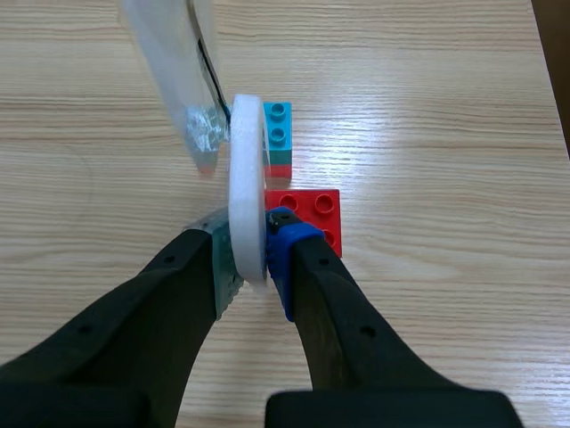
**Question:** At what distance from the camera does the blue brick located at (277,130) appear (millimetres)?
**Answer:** 203mm

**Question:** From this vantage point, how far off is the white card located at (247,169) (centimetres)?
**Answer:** 9.5cm

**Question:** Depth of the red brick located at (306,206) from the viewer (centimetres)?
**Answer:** 16.2cm

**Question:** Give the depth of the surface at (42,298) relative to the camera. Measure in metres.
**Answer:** 0.215m

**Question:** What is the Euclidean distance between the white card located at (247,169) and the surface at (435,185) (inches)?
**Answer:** 7.3in

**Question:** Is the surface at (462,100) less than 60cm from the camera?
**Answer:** Yes

